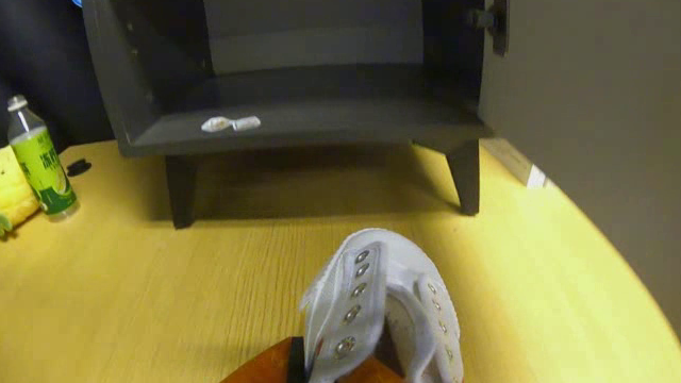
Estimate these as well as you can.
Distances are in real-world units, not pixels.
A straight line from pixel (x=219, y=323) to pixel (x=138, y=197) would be 0.259 m long.
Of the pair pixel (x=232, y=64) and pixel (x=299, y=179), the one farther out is pixel (x=232, y=64).
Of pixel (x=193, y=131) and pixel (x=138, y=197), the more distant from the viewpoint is pixel (x=138, y=197).
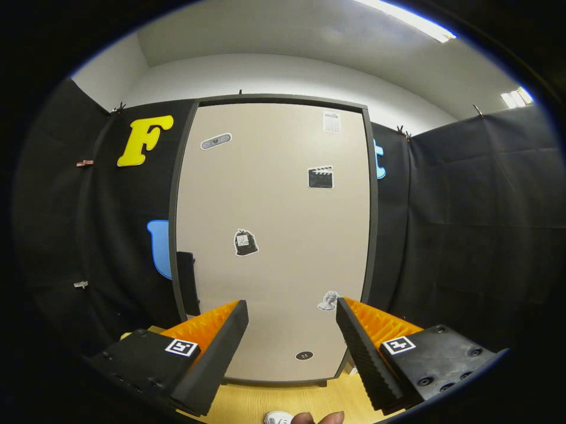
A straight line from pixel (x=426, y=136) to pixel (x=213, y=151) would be 1.306 m long.
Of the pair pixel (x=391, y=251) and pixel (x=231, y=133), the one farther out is pixel (x=391, y=251).
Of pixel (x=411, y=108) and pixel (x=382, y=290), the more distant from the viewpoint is pixel (x=411, y=108).
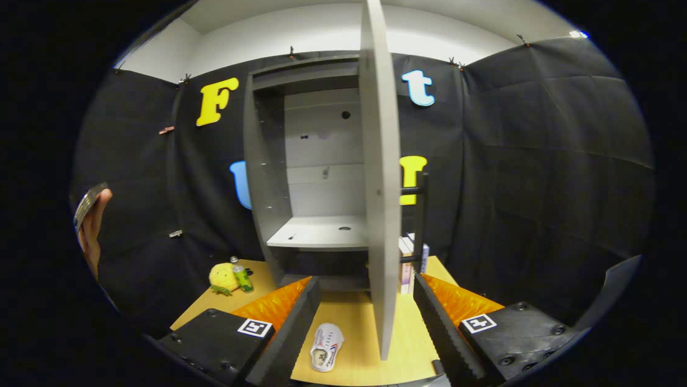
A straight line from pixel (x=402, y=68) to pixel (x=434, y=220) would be 1.167 m long.
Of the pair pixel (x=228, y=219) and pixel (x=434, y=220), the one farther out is pixel (x=434, y=220).
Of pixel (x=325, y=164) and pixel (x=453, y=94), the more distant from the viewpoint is pixel (x=453, y=94).
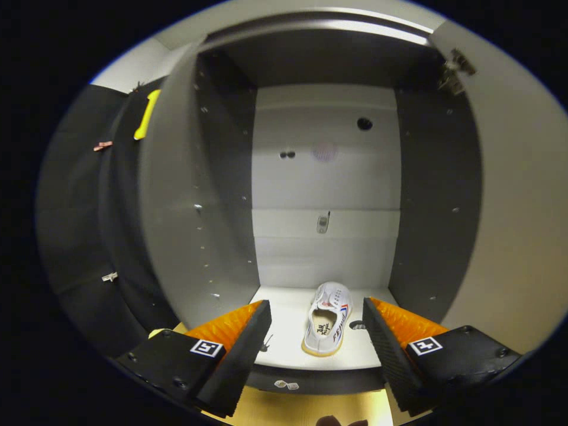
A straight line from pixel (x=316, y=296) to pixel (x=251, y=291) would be 0.161 m long.
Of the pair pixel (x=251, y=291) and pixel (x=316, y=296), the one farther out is pixel (x=251, y=291).
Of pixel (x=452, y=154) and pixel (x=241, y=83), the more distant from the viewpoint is pixel (x=241, y=83).
